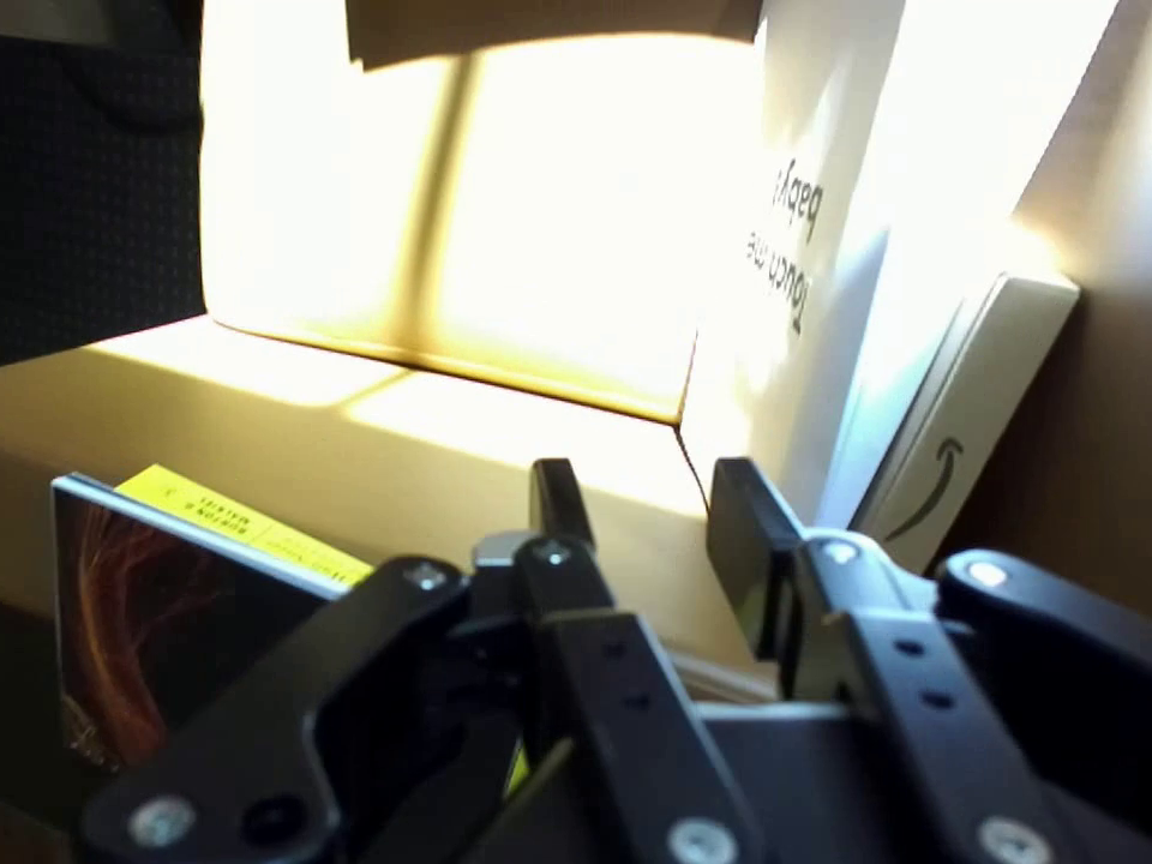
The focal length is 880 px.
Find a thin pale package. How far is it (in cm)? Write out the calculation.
Pixel: (989, 396)
Edge pixels: (922, 388), (1004, 433)
Span in the image = √((1004 − 922)² + (433 − 388)²) = 94 px
True span ≈ 3.2 cm
Distance = focal length × true span ÷ span in the image = 880 × 3.2 ÷ 94 = 30.0 cm
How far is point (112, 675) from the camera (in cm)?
40.0
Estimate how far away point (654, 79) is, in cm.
49.4
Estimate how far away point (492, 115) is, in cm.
52.7
